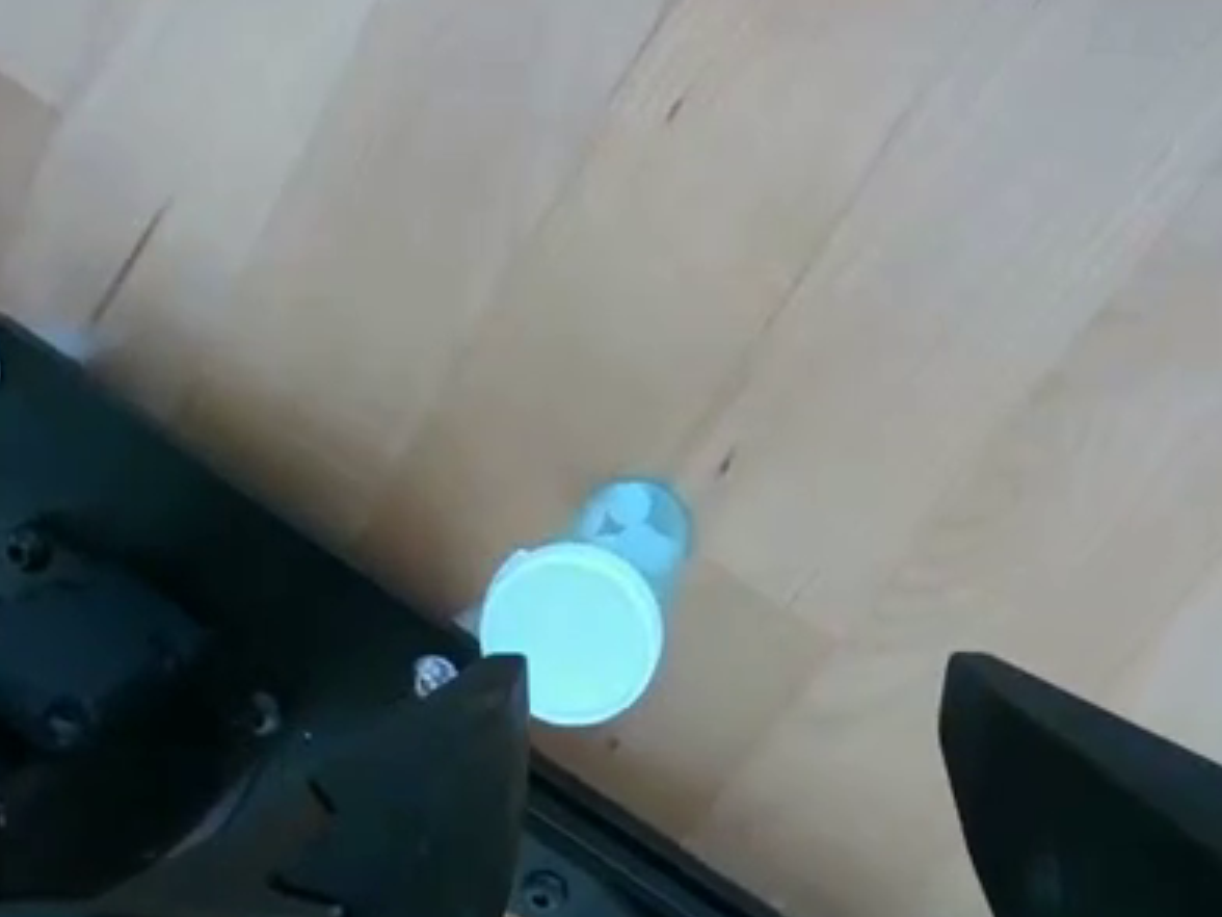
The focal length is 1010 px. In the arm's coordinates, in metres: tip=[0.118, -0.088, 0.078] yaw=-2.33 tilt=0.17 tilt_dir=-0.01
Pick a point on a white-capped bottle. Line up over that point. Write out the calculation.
White-capped bottle: at (565, 634)
Going straight down, the gripper lands at: (747, 522)
Gap right in the picture ≈ -0.026 m
Gap up in the picture ≈ -0.005 m
Picture right, in the arm's axes = (cos(yaw), sin(yaw)) = (cos(-2.33), sin(-2.33)) = (-0.688, -0.725)
Picture up, in the arm's axes = (-sin(yaw), cos(yaw)) = (0.725, -0.688)
Move = gap right × picture right + gap up × picture up = -0.026 × (-0.688, -0.725) + (-0.005) × (0.725, -0.688) = (0.014, 0.022) m
New position = tip + move = (0.118, -0.088) + (0.014, 0.022) = (0.132, -0.066) m
Distance to move = √(0.014² + 0.022²) = 0.026 m
Lined up before moving (within 0.02 m)? 0.026 ≥ 0.02, so no
